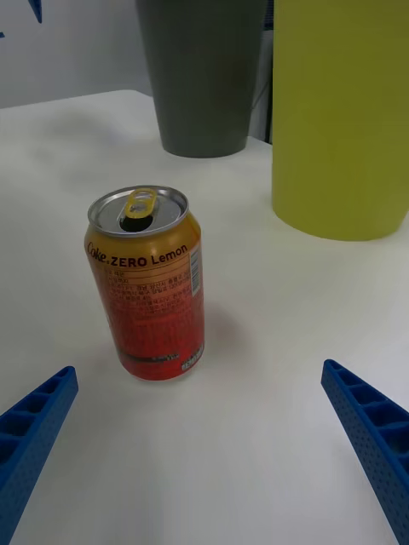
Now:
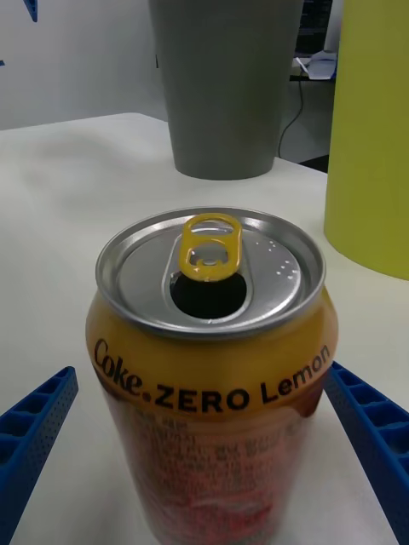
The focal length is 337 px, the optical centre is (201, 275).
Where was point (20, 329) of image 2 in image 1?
[39, 269]
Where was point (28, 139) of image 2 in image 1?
[32, 117]
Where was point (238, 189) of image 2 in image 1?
[212, 166]
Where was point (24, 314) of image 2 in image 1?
[41, 260]
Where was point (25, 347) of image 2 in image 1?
[44, 280]
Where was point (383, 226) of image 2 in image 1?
[304, 197]
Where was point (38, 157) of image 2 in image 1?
[42, 135]
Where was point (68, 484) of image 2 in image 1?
[75, 351]
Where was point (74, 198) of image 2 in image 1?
[75, 173]
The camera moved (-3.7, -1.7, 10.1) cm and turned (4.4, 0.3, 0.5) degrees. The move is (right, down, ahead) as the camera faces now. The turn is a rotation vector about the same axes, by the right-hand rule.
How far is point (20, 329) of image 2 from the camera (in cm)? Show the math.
Match in image 1: (39, 269)
Lens distortion: small
Corrected for the turn = (39, 269) rotated by (-4.4, -0.3, -0.5) degrees = (37, 296)
Parallax in y = 296 − 329 = -33 px
Pixels from centre = 296 − 275 = 21 px
Depth = (focal length × move down − pixels from centre × move ahead) / parallax = (337 × (-1.7) − 21 × 10.1) / (-33) = (-572.9 − 212.1) / (-33) = -785 / (-33) = 23.8 cm
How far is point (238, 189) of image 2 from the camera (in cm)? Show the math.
Match in image 1: (212, 166)
Lens distortion: small
Corrected for the turn = (212, 166) rotated by (-4.4, -0.3, -0.5) degrees = (209, 194)
Parallax in x = 209 − 238 = -29 px
Pixels from centre = 209 − 201 = 8 px
Depth = (focal length × move right − pixels from centre × move ahead) / parallax = (337 × (-3.7) − 8 × 10.1) / (-29) = (-1246.9 − 80.8) / (-29) = -1327.7 / (-29) = 45.8 cm
